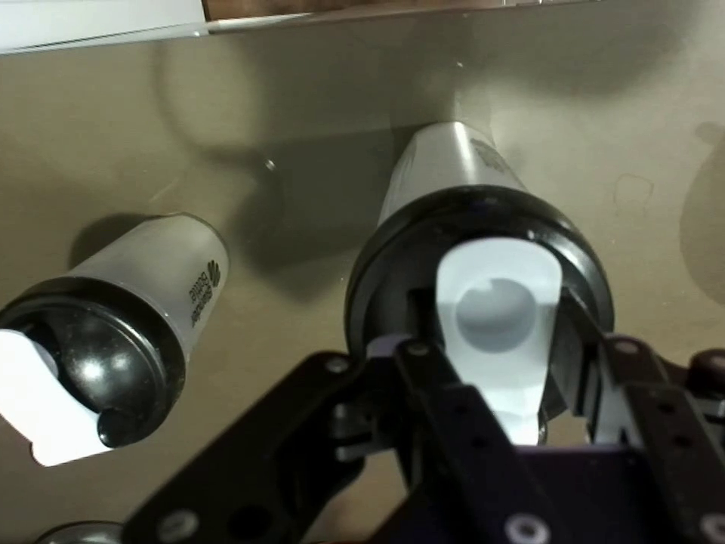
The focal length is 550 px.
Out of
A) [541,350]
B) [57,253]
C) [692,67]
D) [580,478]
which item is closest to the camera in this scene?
[580,478]

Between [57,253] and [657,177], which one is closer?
[657,177]

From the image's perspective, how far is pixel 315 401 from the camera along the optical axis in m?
0.107

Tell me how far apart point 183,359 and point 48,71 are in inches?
8.31

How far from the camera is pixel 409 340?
13.1cm

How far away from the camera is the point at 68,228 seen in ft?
1.350

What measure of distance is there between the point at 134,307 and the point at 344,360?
191mm

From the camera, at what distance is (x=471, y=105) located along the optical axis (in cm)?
34.6

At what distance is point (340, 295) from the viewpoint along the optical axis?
1.369 feet

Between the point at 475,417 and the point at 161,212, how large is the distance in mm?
351

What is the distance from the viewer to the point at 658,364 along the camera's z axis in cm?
11.9

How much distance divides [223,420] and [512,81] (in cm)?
35.6

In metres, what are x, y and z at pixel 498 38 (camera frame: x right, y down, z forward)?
(0.081, -0.139, 0.328)

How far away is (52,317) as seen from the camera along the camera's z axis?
0.265 meters

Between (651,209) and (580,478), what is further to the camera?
(651,209)

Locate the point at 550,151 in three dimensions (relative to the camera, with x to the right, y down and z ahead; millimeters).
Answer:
(122, -78, 354)

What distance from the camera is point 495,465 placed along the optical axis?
0.265 ft

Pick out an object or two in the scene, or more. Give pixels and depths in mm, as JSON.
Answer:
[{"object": "white flip cap", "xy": [491, 261], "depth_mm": 157}]
